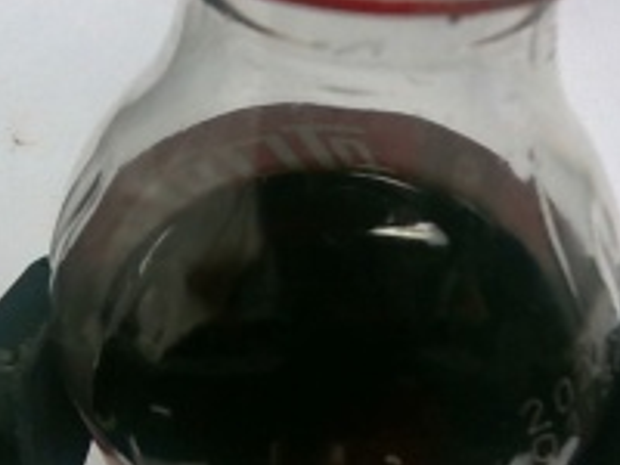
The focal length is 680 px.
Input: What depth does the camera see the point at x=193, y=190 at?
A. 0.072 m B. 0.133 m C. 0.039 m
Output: A
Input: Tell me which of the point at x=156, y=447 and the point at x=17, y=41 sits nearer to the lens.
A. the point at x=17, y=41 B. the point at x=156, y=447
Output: B
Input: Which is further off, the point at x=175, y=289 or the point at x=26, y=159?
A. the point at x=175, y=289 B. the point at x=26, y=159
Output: B
